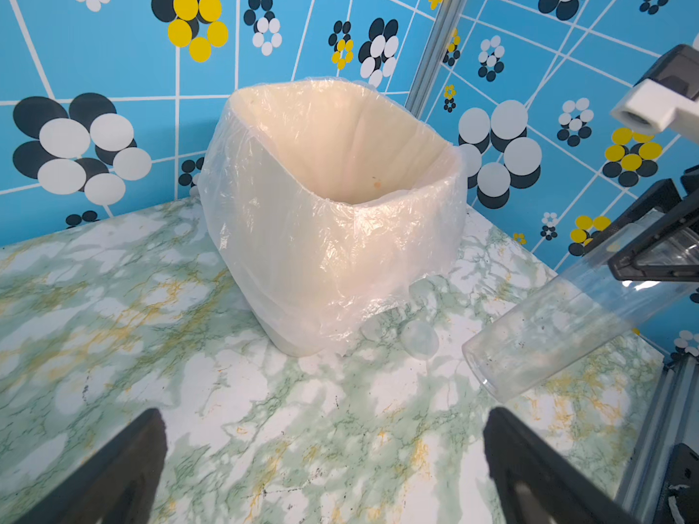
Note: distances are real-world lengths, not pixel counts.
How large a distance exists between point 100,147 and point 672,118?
0.633 m

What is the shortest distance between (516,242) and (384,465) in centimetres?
56.9

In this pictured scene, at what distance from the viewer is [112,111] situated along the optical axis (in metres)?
0.429

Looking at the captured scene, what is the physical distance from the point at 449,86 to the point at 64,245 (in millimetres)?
841

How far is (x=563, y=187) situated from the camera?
72.2cm

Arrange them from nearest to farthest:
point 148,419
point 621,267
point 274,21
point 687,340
point 148,419, point 621,267, point 274,21, point 687,340

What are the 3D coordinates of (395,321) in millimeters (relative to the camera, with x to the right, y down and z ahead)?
(71, 86, 541)

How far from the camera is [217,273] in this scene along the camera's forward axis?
1.628 ft

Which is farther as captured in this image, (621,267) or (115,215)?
(115,215)

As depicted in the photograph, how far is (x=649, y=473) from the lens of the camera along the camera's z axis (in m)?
0.503

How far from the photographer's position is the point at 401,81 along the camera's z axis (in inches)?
31.69

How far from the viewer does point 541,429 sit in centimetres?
49.6

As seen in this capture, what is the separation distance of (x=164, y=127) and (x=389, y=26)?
49.0 cm

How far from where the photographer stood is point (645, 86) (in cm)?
24.3

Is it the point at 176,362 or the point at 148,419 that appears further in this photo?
the point at 176,362

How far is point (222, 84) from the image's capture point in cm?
51.4

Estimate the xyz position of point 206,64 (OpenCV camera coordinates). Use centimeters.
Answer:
(-22.3, -28.9, 47.5)

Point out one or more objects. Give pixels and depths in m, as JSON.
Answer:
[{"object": "beige plastic-lined bin", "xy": [341, 247], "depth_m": 0.252}]
